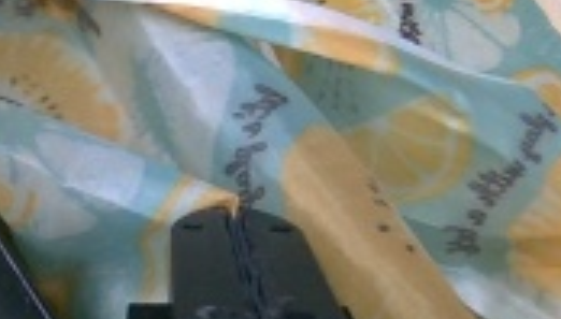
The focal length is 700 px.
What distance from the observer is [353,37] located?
103mm

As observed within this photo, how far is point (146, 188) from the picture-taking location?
0.327ft

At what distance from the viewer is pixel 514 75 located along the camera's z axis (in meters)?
0.17

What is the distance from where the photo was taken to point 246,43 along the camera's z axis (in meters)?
0.10

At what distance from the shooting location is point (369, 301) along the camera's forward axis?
3.60 inches

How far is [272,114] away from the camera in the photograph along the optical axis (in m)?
0.10

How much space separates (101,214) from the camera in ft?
0.32

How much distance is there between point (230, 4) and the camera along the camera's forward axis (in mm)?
101

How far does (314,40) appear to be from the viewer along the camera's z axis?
103 mm

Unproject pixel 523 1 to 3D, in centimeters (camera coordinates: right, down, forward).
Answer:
(5.8, -3.8, 18.6)
